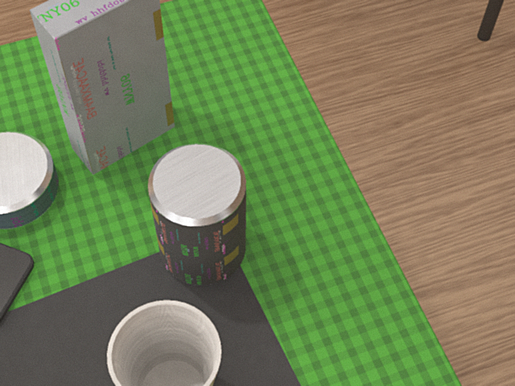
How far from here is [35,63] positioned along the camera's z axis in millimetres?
830

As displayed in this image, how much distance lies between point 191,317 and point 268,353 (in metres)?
0.096

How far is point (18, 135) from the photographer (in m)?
0.742

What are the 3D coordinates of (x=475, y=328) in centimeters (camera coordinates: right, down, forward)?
(36.5, 22.7, 140.9)

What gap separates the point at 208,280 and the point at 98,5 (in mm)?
236

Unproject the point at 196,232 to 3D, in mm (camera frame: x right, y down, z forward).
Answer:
(-45, 30, 624)

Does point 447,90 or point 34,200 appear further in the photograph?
point 447,90

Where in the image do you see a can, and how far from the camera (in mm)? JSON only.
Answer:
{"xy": [199, 212], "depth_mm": 617}

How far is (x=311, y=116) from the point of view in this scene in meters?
0.801

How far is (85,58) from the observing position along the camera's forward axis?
0.643 meters

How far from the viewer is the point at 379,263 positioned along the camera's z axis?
28.36 inches

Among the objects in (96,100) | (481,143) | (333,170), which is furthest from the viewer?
(481,143)

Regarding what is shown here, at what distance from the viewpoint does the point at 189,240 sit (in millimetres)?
635

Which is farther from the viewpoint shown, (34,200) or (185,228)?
(34,200)

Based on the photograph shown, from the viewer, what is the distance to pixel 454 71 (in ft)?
5.571

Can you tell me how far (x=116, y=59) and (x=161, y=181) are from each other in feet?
0.366

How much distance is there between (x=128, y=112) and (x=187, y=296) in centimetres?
16.7

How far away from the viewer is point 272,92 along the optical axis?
0.816 m
